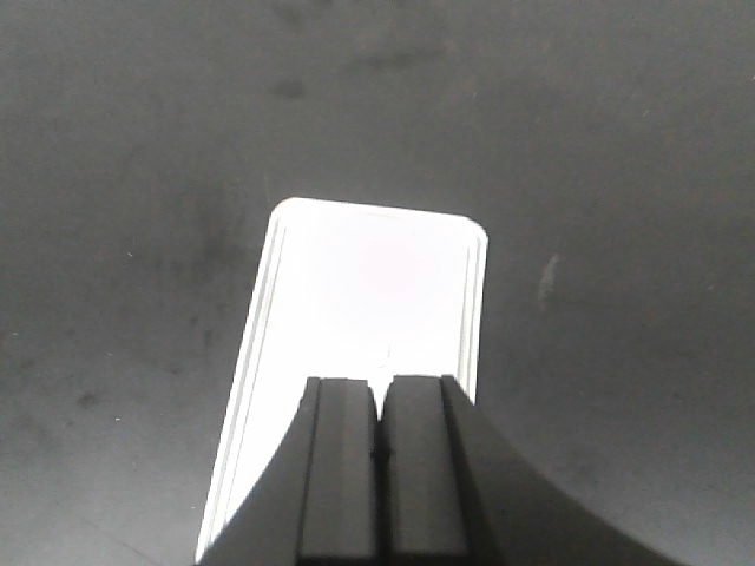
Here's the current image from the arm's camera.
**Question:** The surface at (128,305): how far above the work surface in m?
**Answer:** 0.000 m.

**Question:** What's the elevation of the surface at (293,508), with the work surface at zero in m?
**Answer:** 0.292 m.

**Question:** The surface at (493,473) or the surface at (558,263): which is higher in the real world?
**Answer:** The surface at (493,473).

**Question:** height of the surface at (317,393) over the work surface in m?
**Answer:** 0.270 m.

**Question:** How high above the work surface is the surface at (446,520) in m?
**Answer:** 0.288 m.

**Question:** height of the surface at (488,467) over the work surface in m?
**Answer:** 0.288 m.

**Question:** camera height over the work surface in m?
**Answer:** 0.372 m.

